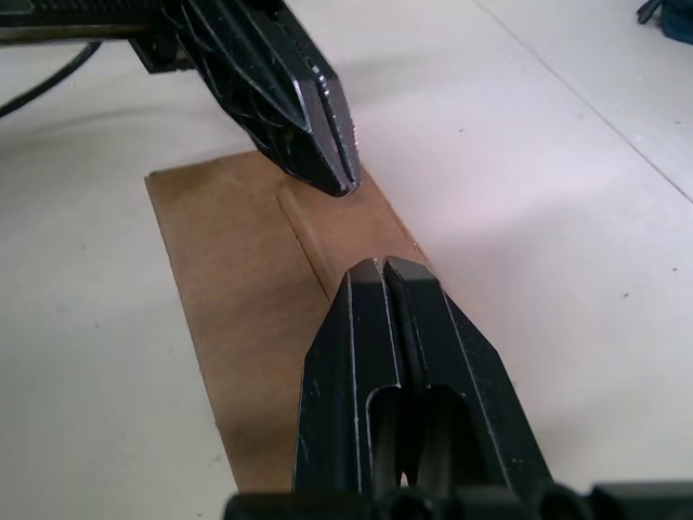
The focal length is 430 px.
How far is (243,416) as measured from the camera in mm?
94

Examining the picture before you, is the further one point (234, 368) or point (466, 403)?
point (234, 368)

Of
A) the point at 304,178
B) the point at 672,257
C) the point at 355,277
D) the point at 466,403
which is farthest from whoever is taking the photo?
the point at 672,257

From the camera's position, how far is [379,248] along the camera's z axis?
12.4 cm

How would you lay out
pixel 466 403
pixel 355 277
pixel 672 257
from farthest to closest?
pixel 672 257
pixel 355 277
pixel 466 403

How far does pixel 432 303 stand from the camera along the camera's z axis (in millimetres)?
73

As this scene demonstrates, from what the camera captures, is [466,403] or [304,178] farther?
[304,178]

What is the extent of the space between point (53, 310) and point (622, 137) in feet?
1.02

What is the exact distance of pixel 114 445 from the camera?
0.14m

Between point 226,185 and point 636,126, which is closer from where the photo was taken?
point 226,185

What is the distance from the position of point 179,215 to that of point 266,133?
3.6 centimetres

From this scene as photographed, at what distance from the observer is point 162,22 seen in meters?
0.12

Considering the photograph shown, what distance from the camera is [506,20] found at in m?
0.32

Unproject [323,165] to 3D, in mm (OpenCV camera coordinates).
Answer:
(-6, -24, 113)

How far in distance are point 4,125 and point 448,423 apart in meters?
0.25

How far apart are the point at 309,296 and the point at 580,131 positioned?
0.22 metres

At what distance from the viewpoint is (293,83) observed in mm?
105

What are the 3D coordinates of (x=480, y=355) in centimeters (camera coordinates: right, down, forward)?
(2.1, 1.5, 6.6)

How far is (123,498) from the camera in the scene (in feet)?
0.42

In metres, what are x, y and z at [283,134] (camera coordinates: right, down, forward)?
(-0.018, -0.034, 0.116)

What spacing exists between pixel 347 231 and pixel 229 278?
36 mm

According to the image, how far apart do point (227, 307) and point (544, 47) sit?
305mm

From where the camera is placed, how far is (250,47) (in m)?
0.11
